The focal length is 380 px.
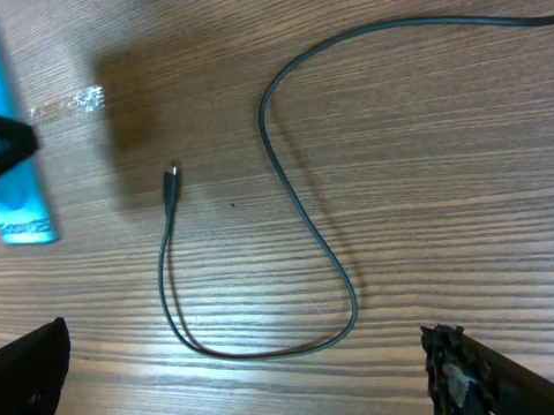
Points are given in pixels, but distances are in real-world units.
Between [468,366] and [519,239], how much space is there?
0.183 meters

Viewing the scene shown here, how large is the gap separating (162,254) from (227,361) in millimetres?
109

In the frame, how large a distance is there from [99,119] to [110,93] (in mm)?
24

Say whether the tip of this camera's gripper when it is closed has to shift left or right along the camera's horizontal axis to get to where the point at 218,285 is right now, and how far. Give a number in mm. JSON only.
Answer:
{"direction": "left", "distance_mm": 40}

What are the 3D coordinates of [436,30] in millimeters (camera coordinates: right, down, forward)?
(90, -100, 216)

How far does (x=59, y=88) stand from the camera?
0.983ft

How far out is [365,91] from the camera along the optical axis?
23.5 centimetres

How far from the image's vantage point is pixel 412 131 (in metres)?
0.233

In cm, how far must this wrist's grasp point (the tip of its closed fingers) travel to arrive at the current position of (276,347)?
22.1

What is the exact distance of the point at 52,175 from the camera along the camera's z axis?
326 millimetres

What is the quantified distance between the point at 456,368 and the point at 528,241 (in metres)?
0.182

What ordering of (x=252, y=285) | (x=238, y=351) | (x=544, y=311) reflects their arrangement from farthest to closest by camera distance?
(x=238, y=351), (x=252, y=285), (x=544, y=311)

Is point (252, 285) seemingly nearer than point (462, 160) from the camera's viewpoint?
No

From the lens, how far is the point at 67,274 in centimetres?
35.2

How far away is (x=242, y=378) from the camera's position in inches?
12.59

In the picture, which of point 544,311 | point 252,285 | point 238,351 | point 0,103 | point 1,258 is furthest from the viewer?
point 1,258

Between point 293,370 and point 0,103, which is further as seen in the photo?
point 293,370

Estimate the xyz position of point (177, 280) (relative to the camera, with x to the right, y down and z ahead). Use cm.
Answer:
(-8.5, 6.2, 31.3)

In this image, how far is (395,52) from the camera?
0.225 metres

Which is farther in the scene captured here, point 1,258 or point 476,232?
point 1,258

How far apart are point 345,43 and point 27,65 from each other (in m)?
0.267

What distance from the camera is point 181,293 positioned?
0.316 metres

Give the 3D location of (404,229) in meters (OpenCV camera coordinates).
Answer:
(0.082, 0.015, 0.250)

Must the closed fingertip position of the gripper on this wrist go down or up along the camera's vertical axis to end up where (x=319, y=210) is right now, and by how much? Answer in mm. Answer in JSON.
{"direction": "up", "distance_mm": 32}

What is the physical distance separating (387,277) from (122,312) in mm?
240

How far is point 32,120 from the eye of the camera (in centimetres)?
31.6

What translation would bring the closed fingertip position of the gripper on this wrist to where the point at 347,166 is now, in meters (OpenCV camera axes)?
(0.053, -0.061, 0.155)
